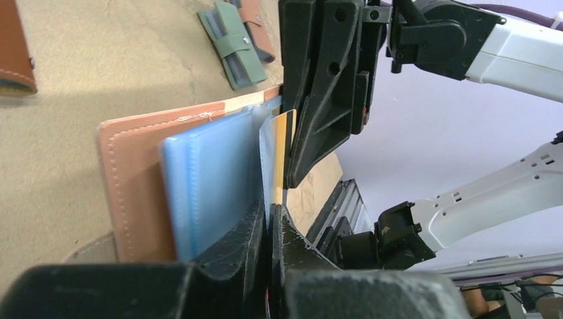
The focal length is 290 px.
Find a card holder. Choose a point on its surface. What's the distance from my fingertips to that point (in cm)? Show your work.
Where the fingertips would meet: at (270, 208), depth ~ 14.8 cm
Card holder: at (222, 21), depth ~ 34.4 cm
Ahead = object depth - fingertip depth = 34.4 - 14.8 = 19.6 cm
Right of the fingertips ~ -6.9 cm
Down from the fingertips ~ -19.2 cm
Total distance = sqrt(ahead**2 + right**2 + down**2) = sqrt(19.6**2 + (-6.9)**2 + (-19.2)**2) = 28.3 cm
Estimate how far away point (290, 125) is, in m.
0.181
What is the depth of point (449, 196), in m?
0.402
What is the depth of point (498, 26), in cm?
24.5
